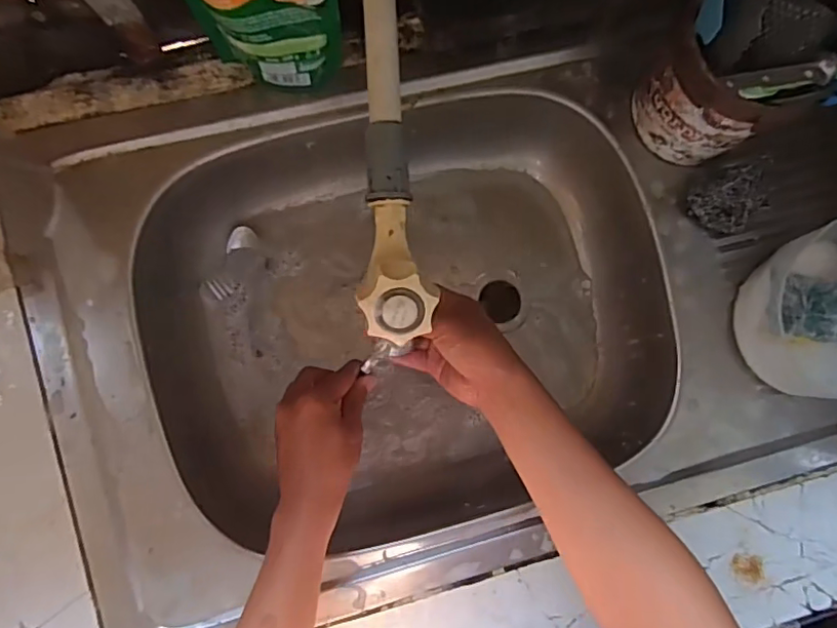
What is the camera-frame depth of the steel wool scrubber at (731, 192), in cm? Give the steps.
Edge pixels: (684, 200), (769, 200)
Real size across the view ≈ 7.7 cm
Apparent size = 769 − 684 = 85 px
Focal length ≈ 570 px
Depth = focal length × real size / apparent size = 570 × 7.7 / 85 = 51.6 cm
